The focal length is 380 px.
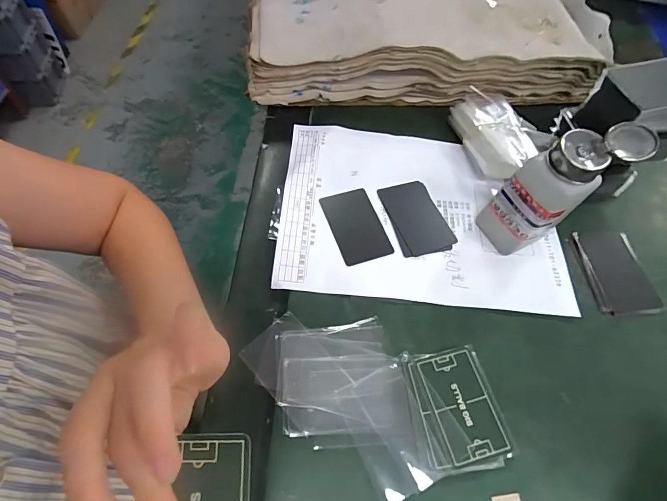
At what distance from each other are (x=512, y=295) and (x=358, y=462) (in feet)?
0.70

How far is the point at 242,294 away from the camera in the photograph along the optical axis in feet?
1.23

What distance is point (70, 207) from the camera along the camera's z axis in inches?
12.55

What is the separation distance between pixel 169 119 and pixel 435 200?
1.38 m

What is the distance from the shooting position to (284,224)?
0.39m

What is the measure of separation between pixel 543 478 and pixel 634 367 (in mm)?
137

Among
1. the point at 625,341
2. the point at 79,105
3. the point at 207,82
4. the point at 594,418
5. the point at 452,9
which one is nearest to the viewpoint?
the point at 594,418

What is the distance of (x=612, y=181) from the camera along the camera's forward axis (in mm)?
450

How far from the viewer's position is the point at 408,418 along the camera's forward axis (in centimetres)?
31.7

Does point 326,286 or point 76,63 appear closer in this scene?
point 326,286

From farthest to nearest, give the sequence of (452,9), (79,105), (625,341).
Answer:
(79,105) > (452,9) > (625,341)

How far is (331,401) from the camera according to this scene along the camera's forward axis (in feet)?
1.05

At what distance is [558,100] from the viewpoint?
1.711ft

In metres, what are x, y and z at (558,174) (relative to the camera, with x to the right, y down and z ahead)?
(0.183, -0.063, 0.322)

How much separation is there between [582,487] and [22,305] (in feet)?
1.43

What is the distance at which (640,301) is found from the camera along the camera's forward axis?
39.7cm

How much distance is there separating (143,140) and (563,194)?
4.821 feet

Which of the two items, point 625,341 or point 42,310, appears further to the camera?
point 625,341

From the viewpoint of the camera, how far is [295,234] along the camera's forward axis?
0.39m

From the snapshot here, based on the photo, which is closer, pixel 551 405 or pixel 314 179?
pixel 551 405

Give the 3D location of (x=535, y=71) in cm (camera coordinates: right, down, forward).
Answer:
(24.6, -21.9, 47.8)

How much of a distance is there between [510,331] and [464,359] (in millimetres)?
59

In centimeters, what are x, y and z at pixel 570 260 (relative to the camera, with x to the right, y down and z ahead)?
(24.8, 1.0, 41.5)
